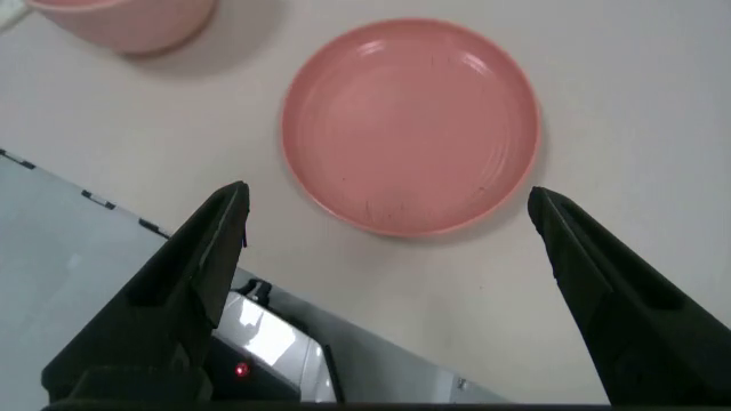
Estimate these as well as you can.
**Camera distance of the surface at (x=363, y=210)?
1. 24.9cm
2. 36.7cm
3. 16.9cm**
1. 24.9cm

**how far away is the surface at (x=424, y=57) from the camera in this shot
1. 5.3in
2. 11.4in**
2. 11.4in

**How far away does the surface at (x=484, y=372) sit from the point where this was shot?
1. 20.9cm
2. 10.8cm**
1. 20.9cm

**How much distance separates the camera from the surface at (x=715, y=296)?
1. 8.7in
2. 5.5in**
1. 8.7in

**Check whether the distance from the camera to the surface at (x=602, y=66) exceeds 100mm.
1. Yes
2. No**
1. Yes

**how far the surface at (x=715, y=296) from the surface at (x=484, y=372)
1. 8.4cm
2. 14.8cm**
2. 14.8cm

